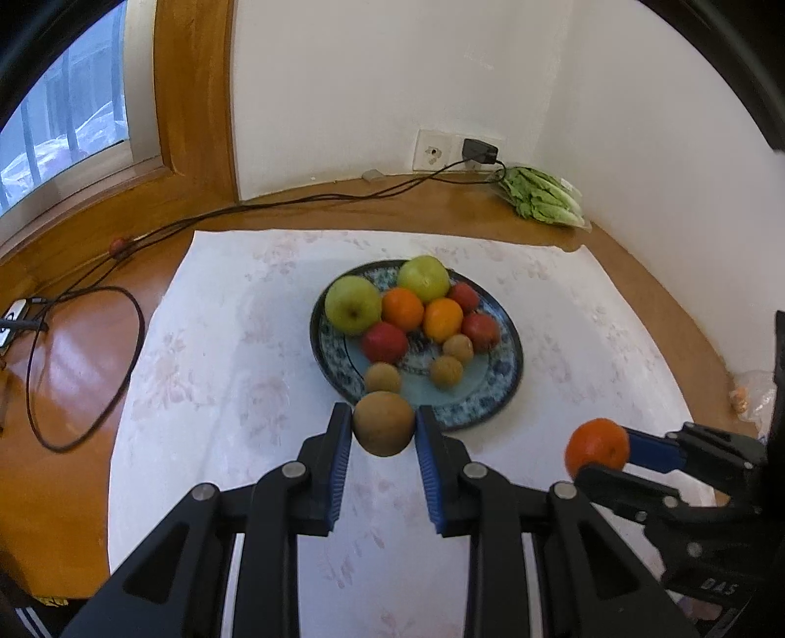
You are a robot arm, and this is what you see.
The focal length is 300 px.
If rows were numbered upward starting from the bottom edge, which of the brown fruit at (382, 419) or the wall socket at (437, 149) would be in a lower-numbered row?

the brown fruit

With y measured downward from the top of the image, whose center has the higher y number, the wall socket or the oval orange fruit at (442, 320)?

the oval orange fruit

